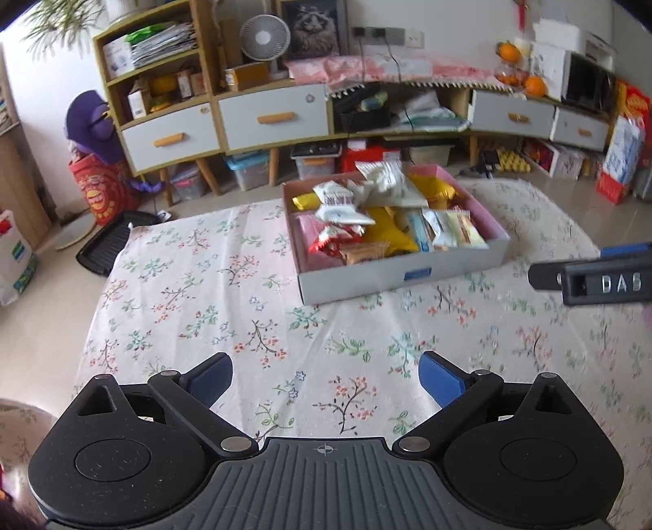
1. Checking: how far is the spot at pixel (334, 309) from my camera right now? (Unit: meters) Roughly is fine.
approximately 0.32 meters
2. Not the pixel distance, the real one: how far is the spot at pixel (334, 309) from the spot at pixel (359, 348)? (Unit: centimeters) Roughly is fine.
approximately 6 centimeters
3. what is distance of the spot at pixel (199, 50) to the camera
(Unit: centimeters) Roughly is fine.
approximately 71 centimeters
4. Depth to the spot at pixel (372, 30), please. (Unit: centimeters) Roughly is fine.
approximately 92 centimeters
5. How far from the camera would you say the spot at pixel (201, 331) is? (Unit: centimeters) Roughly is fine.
approximately 31 centimeters
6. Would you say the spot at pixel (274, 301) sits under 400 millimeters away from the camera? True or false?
true
